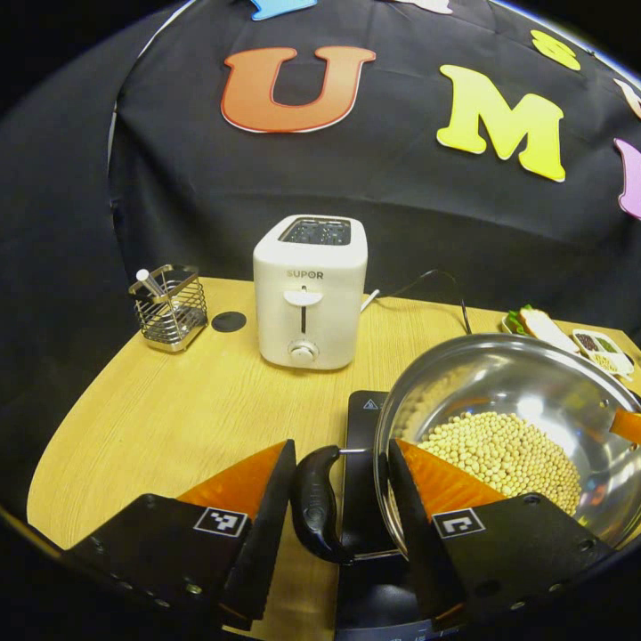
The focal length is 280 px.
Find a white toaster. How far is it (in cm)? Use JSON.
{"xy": [311, 252], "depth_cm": 25.6}
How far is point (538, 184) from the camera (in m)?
0.468
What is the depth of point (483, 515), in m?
0.060
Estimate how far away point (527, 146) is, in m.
0.423
